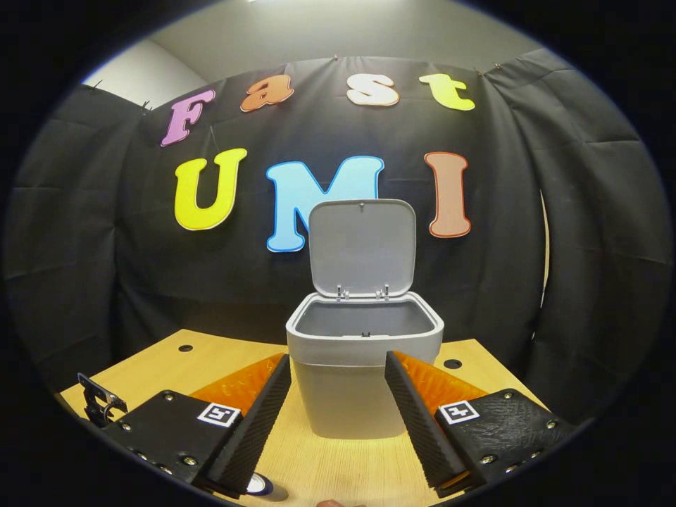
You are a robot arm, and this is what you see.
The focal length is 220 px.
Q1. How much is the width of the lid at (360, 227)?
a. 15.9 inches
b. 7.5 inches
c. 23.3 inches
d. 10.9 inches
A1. b

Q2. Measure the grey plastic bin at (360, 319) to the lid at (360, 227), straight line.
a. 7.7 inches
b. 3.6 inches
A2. a

